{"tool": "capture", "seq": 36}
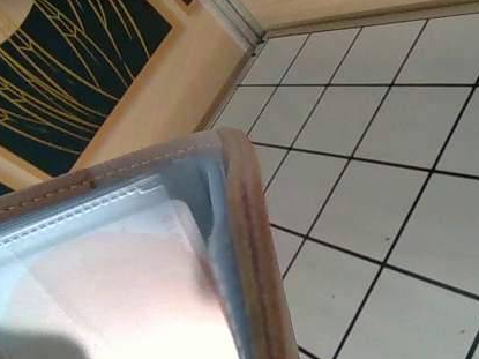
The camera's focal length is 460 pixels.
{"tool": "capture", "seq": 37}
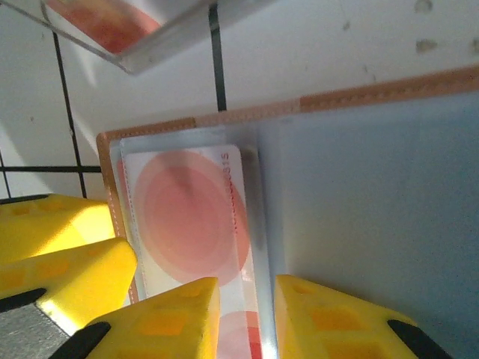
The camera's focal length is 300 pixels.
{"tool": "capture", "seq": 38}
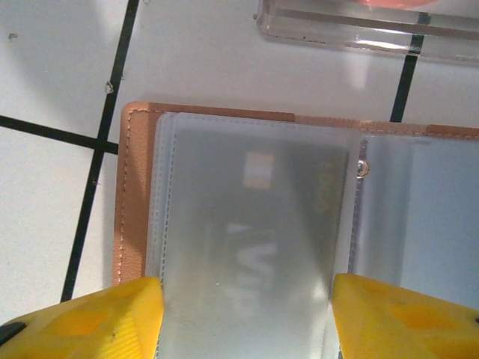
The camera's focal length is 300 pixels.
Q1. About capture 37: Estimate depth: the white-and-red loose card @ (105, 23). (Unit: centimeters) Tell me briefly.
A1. Looks like 10 cm.

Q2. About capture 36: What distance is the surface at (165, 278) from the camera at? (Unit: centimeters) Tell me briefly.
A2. Around 11 cm.

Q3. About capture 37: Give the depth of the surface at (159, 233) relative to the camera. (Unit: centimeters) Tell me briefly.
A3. Around 12 cm.

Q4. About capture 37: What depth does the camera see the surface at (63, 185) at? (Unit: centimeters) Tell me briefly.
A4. 18 cm or so.

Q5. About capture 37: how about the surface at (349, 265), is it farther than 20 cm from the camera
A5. No

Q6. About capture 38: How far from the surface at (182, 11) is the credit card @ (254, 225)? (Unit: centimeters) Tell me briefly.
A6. approx 8 cm

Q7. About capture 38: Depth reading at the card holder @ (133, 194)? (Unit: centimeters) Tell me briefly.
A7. Somewhere near 10 cm.

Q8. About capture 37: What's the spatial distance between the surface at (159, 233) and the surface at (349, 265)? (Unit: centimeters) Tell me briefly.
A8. My estimate is 7 cm.

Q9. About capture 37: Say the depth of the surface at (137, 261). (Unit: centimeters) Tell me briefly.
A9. Roughly 13 cm from the viewpoint.

